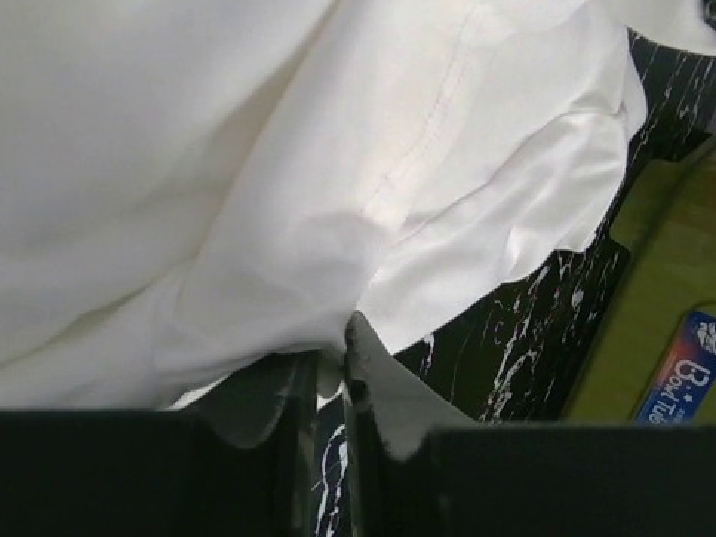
Input: Say which is nearer to the lens: pixel <61, 233> or pixel <571, 462>. Tell me briefly.
Output: The closer one is pixel <571, 462>.
Input: Work out how much farther pixel <549, 236> lies from the camera than pixel <27, 346> does. (Unit: mm) Tell me briefly.
Output: Around 138 millimetres, I think.
Input: How much further away from here is pixel <323, 476> than pixel <144, 83>? (Unit: mm) Tell me briefly.
Output: Just about 148 millimetres.
Input: distance pixel <571, 462> and pixel <144, 83>
(Unit: mm) Tell me briefly.
Output: It's about 89 millimetres.
Input: Distance from pixel <503, 333> to pixel <549, 236>? (Unit: mm) Tell me briefly.
Output: Somewhere around 107 millimetres.
